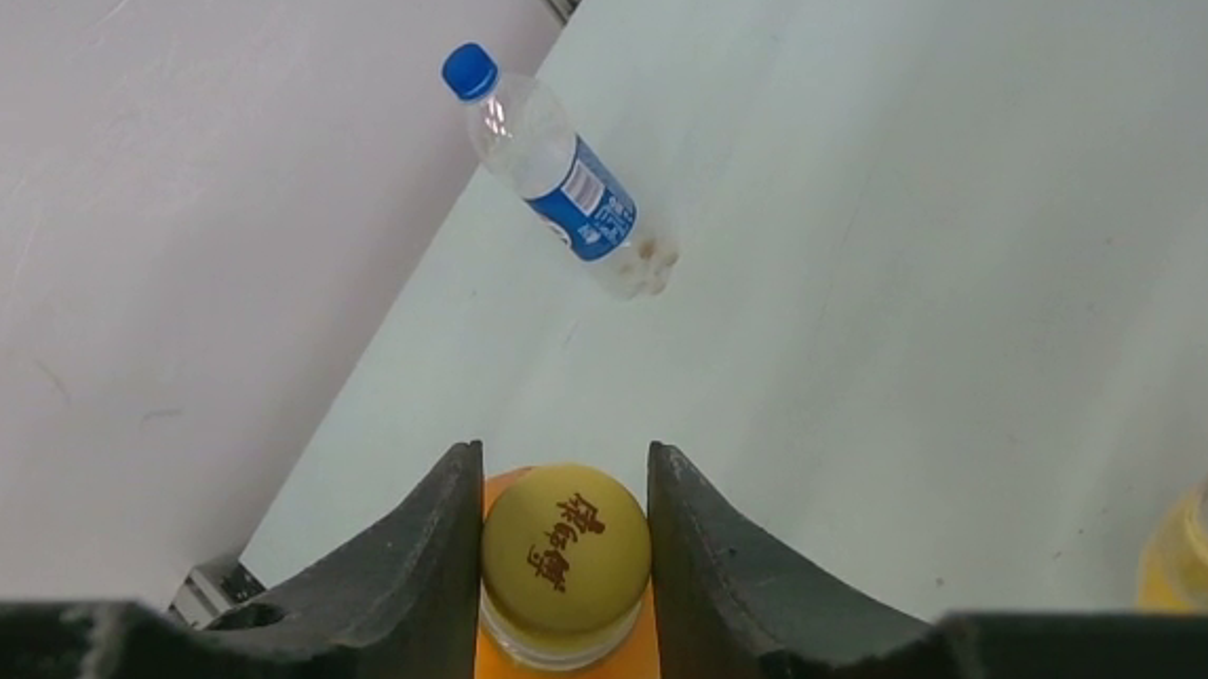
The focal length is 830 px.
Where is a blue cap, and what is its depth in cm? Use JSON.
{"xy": [469, 70], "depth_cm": 48.7}
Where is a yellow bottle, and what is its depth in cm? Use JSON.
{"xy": [1190, 559], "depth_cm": 23.6}
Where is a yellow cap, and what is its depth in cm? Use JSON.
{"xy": [568, 532], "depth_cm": 13.7}
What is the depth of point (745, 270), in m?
0.602
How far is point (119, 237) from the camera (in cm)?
70.2
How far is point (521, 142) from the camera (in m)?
0.520
